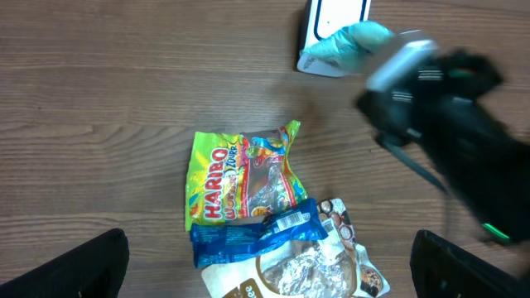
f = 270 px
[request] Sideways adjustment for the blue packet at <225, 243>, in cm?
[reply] 5.3cm to the left.
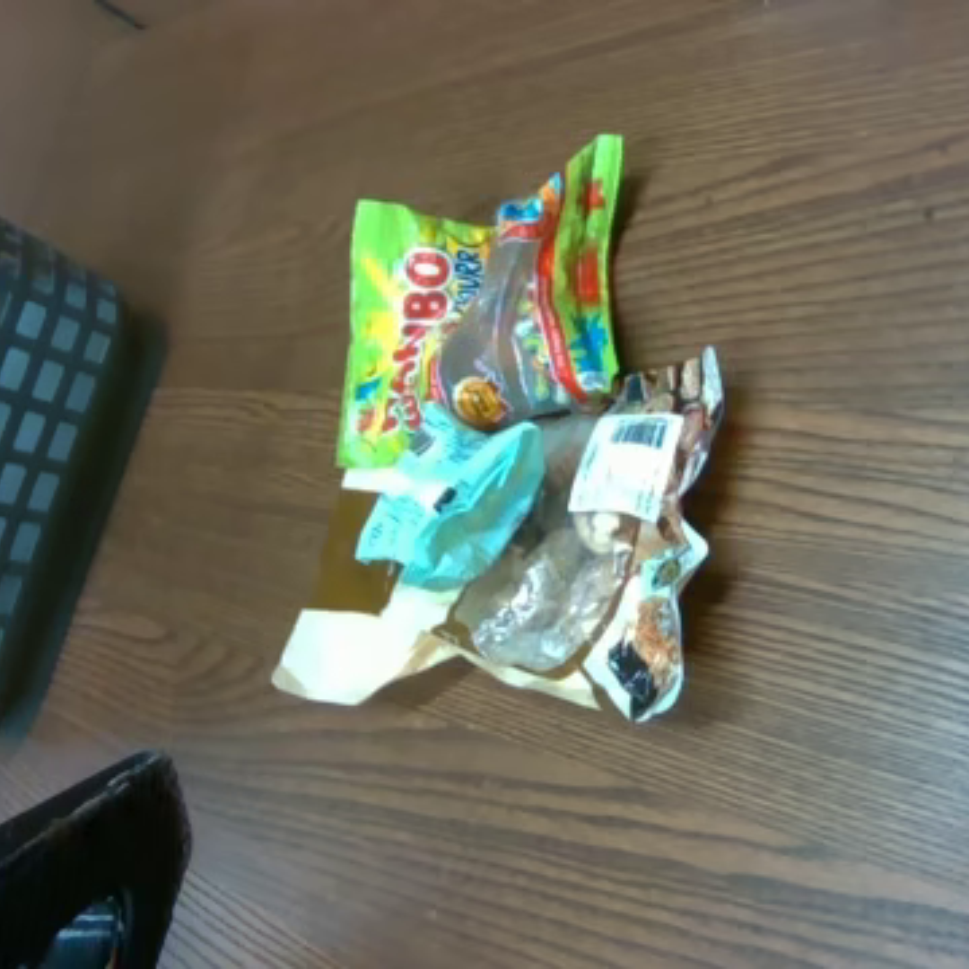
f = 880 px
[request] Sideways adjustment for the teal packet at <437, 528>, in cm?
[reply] 6.0cm to the left.
